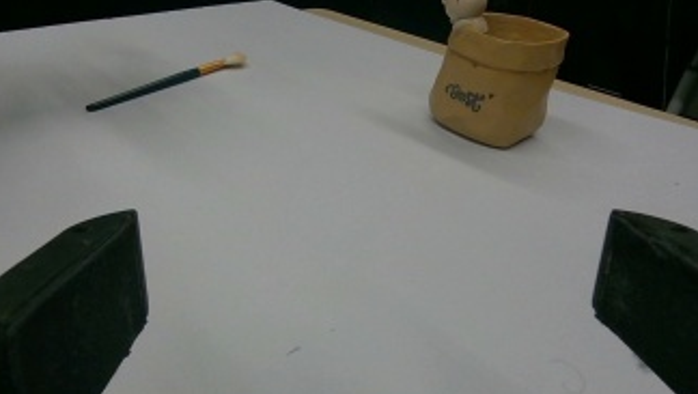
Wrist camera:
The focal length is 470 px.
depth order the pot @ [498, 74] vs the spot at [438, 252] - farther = the pot @ [498, 74]
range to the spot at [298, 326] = 19.5 centimetres
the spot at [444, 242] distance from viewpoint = 24.8 centimetres
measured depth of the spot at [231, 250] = 23.1 centimetres
